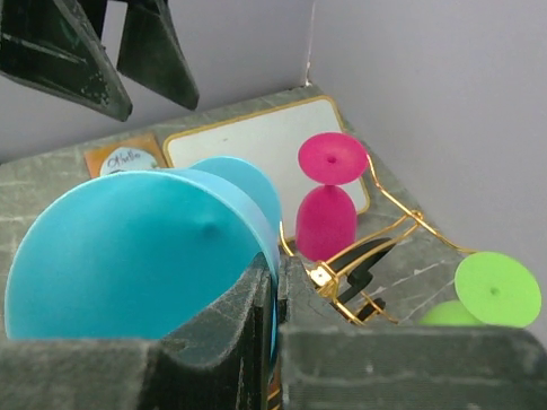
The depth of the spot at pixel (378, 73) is 79.2cm.
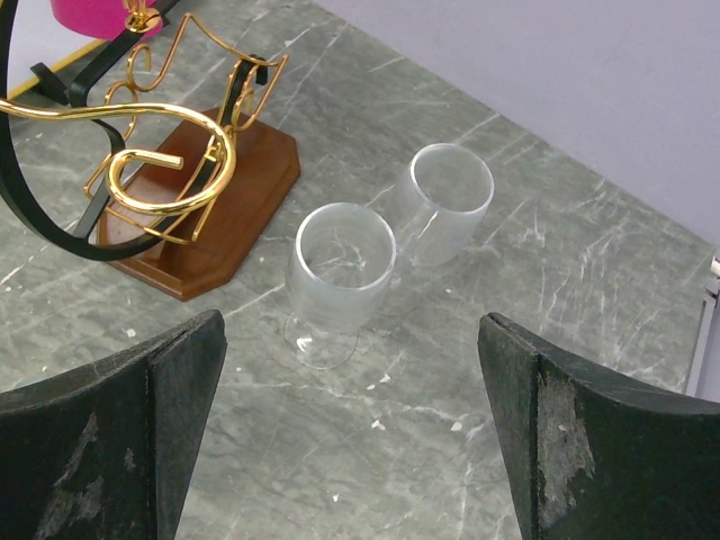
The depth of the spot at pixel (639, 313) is 49.3cm.
